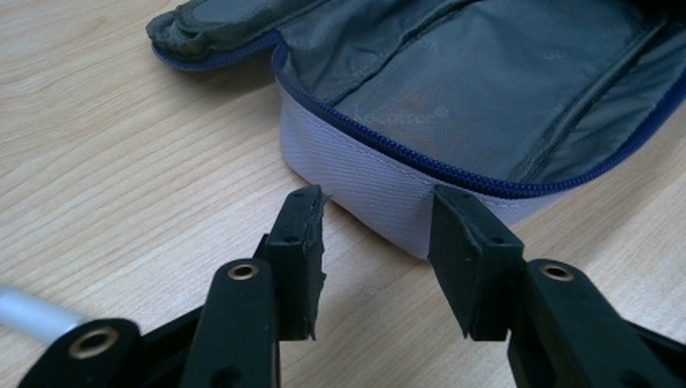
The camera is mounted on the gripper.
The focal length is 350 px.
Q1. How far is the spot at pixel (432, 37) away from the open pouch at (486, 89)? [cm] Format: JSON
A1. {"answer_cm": 4.4}

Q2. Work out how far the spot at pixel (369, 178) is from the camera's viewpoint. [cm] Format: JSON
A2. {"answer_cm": 10.4}

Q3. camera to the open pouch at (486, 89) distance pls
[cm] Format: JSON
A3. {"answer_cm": 18.0}

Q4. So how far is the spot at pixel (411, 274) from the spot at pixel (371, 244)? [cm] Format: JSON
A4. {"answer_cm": 1.9}

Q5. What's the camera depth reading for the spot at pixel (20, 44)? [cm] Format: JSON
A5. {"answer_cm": 20.5}

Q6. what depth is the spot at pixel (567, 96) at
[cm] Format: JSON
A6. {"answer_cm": 17.8}

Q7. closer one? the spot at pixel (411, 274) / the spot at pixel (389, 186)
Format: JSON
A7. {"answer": "spot at pixel (389, 186)"}

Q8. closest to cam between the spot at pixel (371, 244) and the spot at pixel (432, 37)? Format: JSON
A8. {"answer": "spot at pixel (371, 244)"}

